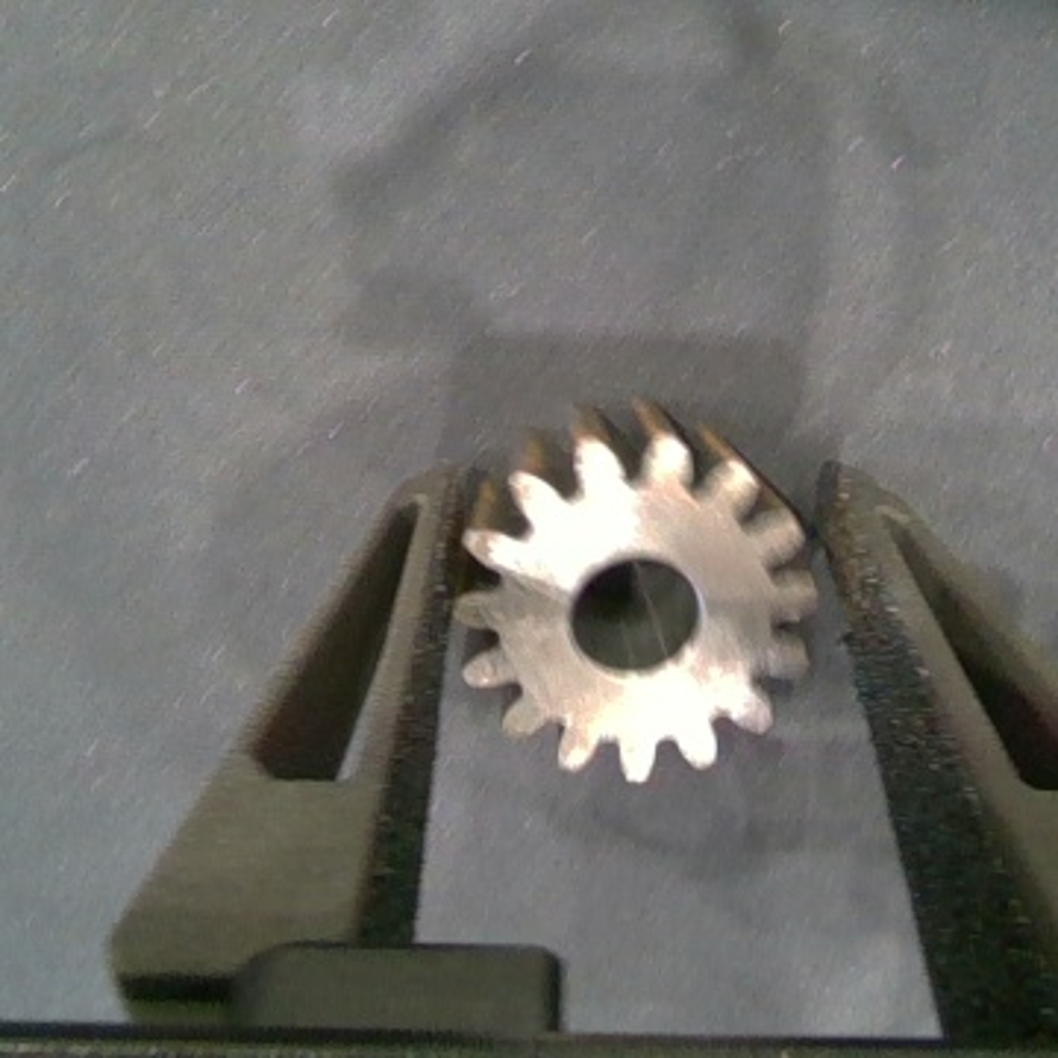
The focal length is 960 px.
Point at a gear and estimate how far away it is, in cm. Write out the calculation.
Position in the image: (645, 601)
Opposite edges: (525, 468), (729, 719)
Span in the image = √((729 − 525)² + (719 − 468)²) = 323 px
Actual span ≈ 4.0 cm
Depth = focal length × actual span ÷ span in the image = 960 × 4.0 ÷ 323 = 11.9 cm
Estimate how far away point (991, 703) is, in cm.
9.0
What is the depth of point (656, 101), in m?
0.117
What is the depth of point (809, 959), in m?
0.159
